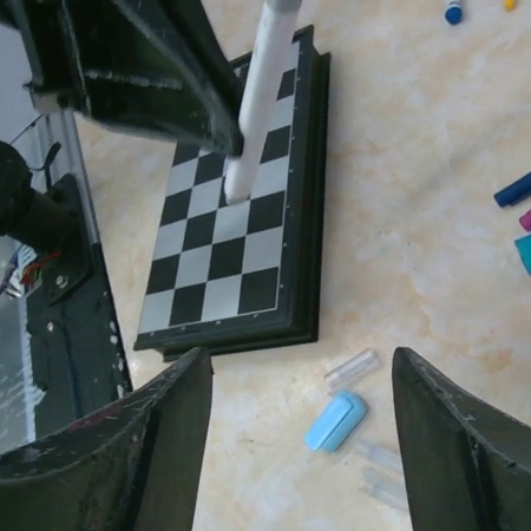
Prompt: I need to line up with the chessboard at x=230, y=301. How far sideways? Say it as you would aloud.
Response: Left: six centimetres.

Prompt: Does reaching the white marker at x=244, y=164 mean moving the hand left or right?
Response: Left.

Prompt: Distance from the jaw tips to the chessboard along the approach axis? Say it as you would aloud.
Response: Seventeen centimetres.

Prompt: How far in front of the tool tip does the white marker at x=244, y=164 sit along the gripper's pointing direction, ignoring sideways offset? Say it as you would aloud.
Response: Nine centimetres.

